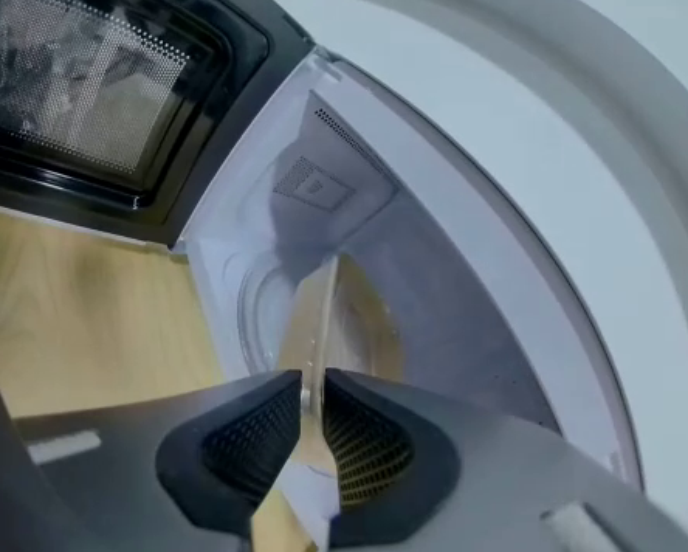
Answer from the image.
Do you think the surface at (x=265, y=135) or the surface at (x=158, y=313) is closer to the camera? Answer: the surface at (x=265, y=135)
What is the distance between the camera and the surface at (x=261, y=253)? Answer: about 27.6 cm
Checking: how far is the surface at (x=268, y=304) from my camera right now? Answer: about 23.8 cm
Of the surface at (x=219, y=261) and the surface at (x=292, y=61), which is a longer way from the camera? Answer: the surface at (x=219, y=261)
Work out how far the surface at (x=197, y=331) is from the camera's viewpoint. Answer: about 20.9 cm
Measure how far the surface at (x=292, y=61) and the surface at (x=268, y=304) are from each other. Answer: about 21.8 cm
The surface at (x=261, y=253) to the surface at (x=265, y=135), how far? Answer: about 15.1 cm
